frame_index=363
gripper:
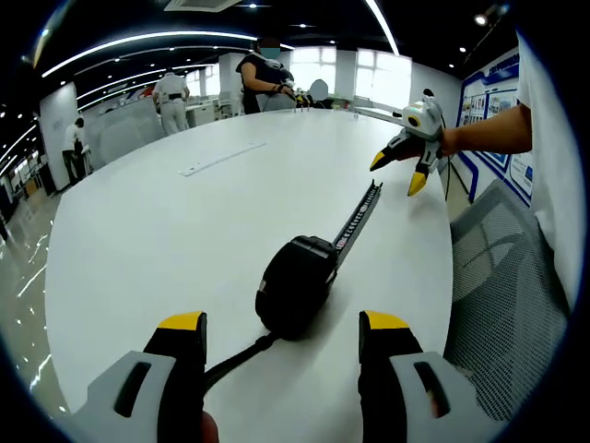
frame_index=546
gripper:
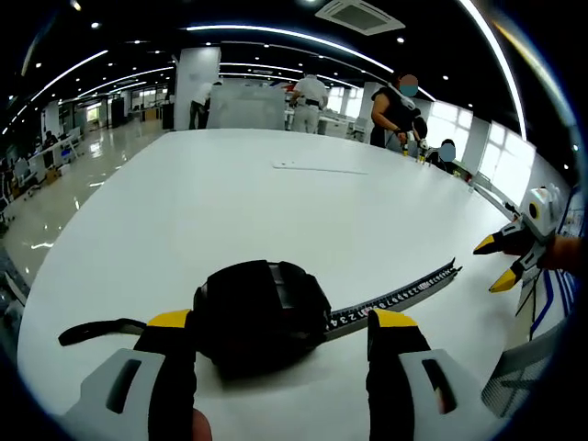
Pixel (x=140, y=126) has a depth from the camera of 351 centimeters.
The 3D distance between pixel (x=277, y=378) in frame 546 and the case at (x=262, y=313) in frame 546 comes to 8 centimeters.
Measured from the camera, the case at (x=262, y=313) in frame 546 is 8 centimeters away.
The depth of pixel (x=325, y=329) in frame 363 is 18 centimeters.
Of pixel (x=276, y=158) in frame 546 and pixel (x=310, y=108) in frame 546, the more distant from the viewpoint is pixel (x=310, y=108) in frame 546.
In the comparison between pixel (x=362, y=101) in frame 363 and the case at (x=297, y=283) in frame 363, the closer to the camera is the case at (x=297, y=283) in frame 363.
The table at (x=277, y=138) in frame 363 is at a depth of 68 centimeters.
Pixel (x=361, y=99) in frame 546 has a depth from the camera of 516 centimeters.
